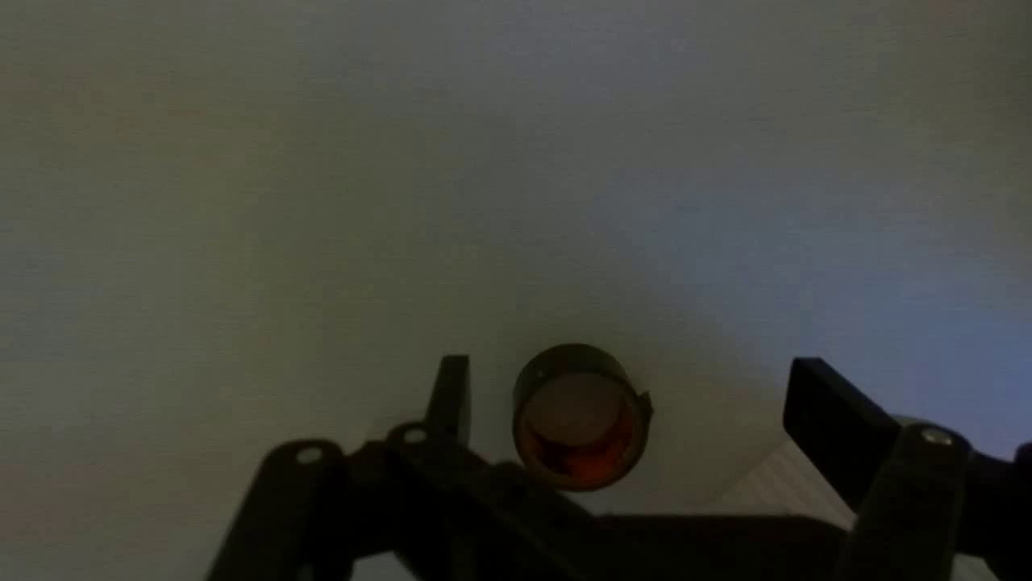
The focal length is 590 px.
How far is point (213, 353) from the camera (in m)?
0.23
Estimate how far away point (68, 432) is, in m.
0.24
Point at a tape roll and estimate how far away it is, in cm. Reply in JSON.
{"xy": [582, 416], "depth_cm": 23.3}
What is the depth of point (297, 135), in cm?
21.4
